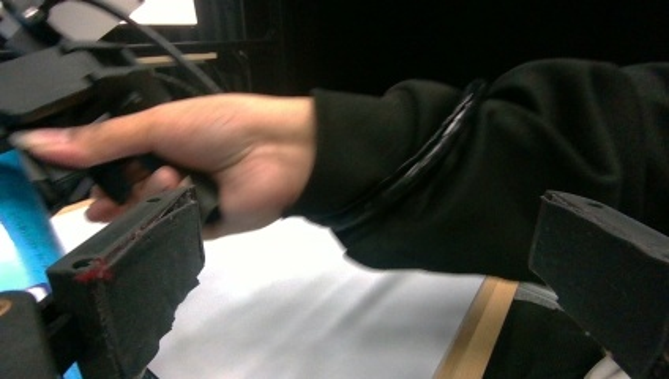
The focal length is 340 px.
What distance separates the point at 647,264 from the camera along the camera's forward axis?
0.200 feet

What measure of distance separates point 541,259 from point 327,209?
0.115 meters

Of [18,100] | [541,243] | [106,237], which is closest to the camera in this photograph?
[106,237]

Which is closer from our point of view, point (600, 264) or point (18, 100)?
point (600, 264)

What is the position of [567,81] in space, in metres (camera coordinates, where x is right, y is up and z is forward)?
(0.129, 0.059, 0.186)

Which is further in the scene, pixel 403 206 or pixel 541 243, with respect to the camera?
pixel 403 206

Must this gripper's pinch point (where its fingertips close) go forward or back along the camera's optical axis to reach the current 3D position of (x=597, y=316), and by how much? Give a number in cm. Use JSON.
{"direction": "back", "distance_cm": 4.0}

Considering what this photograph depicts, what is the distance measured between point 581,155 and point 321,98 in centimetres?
14.2

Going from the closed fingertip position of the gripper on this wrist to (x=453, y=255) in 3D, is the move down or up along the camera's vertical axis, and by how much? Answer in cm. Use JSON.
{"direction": "down", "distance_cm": 3.2}

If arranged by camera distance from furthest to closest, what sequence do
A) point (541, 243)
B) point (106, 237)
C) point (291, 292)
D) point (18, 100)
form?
point (291, 292) → point (18, 100) → point (541, 243) → point (106, 237)

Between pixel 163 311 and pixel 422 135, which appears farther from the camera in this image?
pixel 422 135

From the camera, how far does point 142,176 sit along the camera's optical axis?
18.8 centimetres

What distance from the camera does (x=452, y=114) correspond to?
0.188 metres

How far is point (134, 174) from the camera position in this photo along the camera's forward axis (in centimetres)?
18.7

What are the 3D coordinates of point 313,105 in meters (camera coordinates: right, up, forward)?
(-0.010, 0.044, 0.180)

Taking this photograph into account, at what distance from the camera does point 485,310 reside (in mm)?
314

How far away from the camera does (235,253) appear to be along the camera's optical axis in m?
0.384

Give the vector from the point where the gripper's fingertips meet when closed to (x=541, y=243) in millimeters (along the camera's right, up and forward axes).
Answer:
(42, -7, -27)

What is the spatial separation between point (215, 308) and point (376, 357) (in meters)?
0.149

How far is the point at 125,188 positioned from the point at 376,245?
0.143m

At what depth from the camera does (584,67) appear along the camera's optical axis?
7.30 inches

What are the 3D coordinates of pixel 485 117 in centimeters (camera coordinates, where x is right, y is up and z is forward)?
(8.4, 3.9, 18.7)

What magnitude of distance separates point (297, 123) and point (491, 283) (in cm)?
28.1

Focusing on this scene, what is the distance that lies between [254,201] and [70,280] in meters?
0.119

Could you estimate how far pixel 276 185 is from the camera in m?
0.172

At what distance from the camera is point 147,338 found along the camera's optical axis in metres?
0.068

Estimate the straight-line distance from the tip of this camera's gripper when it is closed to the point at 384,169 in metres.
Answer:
0.075
